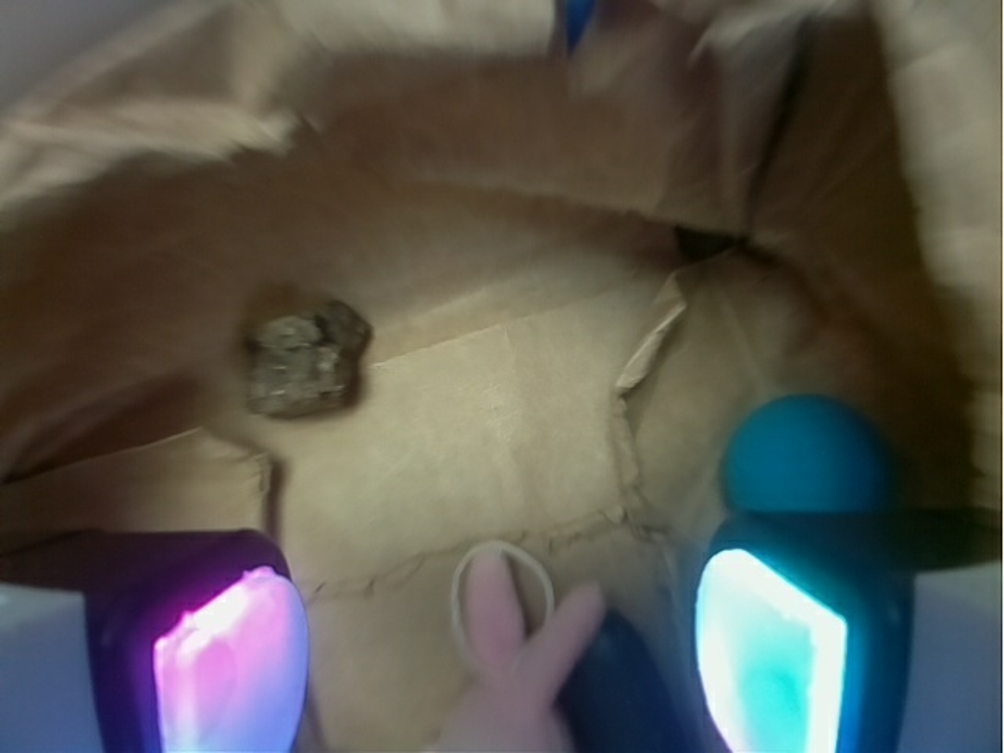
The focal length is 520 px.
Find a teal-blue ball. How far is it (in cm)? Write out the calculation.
Location: (807, 454)
Edges: (727, 454), (890, 454)
Size in pixels = 890 - 727 = 163 px
True size ≈ 3.7 cm
Distance = focal length · true size / size in pixels = 520 · 3.7 / 163 = 11.8 cm
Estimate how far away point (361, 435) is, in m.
0.154
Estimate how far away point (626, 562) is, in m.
0.142
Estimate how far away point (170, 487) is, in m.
0.153
